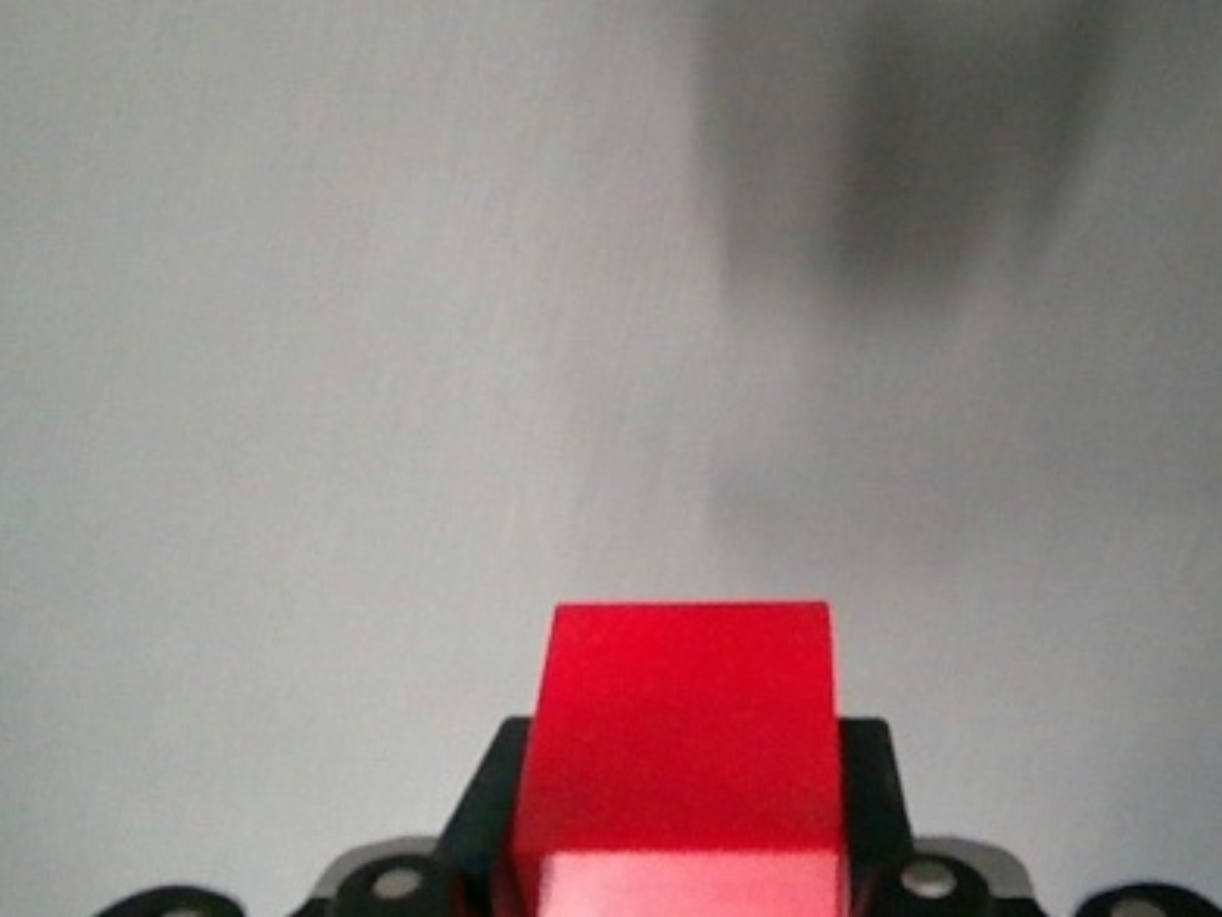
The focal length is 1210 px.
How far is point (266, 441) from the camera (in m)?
0.220
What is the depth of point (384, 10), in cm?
16.8
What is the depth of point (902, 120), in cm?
17.4
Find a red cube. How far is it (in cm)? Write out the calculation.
Position in the image: (681, 796)
Edge pixels: (519, 804), (840, 804)
Apparent span = 840 - 519 = 321 px
True span: about 3.4 cm
Depth = focal length * true span / apparent span = 1210 * 3.4 / 321 = 12.8 cm
